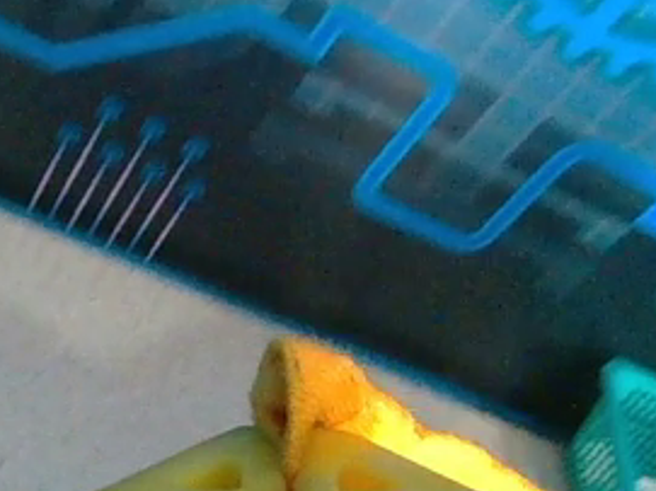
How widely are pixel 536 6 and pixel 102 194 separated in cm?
37.8

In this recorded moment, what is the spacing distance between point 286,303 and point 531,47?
33.2 cm

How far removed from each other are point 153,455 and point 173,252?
19.0 cm

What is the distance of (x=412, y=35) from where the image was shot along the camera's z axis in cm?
66.6

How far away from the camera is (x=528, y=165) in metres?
0.751

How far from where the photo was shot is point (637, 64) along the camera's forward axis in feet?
2.240

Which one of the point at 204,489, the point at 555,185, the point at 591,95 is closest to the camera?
the point at 204,489

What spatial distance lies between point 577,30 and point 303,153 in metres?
0.227

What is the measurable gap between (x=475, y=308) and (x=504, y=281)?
4.1 centimetres

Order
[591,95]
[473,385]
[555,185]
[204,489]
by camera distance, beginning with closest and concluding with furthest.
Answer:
[204,489], [591,95], [555,185], [473,385]

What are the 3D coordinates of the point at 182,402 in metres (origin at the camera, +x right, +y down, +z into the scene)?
(-0.114, 0.121, 0.748)

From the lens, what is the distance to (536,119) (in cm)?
72.0

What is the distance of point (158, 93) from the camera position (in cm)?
70.5

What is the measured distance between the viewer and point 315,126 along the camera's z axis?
2.383ft

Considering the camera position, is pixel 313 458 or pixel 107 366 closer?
pixel 313 458

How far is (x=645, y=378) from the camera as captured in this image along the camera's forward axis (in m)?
0.918

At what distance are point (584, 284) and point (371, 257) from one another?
0.189m

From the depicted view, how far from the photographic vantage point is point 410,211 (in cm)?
78.8

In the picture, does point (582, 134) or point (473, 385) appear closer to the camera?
point (582, 134)

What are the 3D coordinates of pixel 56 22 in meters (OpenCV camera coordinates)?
(-0.197, -0.161, 0.661)

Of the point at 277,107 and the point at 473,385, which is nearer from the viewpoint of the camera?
the point at 277,107

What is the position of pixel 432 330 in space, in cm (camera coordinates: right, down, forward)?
(9.5, 7.6, 89.4)

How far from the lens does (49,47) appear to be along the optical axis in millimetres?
677
